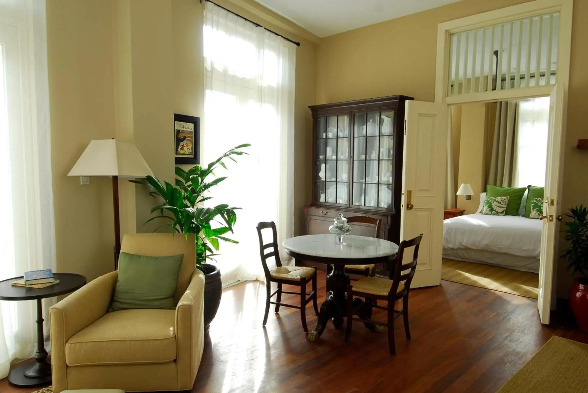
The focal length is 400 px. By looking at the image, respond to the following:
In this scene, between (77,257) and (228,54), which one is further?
(228,54)

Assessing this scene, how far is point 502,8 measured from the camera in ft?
13.8

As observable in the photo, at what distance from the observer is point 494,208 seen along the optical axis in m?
6.62

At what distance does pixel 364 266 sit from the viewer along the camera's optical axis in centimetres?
368

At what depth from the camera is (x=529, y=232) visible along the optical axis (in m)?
5.17

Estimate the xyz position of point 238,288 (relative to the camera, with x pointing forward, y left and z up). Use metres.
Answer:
(4.46, 0.62, -1.04)

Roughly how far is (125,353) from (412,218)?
10.7 feet

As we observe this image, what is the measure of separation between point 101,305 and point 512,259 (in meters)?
5.06

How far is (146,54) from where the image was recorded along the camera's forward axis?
3.35 m

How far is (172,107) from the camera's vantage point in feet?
12.1

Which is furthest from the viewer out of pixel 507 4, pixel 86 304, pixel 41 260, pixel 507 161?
pixel 507 161

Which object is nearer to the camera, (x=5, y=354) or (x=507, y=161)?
(x=5, y=354)

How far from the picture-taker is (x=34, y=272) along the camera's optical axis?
96.9 inches

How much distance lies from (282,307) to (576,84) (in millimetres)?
3569

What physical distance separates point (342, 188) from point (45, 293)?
3.60m

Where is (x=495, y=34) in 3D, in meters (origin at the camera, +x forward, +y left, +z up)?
(4.40, -2.24, 1.80)

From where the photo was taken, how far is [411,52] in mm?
4921

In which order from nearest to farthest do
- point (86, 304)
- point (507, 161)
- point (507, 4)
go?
point (86, 304), point (507, 4), point (507, 161)

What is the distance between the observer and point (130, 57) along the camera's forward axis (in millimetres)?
3235

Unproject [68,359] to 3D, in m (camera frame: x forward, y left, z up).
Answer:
(2.09, 1.18, -0.85)

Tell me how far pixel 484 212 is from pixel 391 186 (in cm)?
300

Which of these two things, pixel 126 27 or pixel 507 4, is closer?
pixel 126 27

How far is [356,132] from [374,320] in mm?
2406
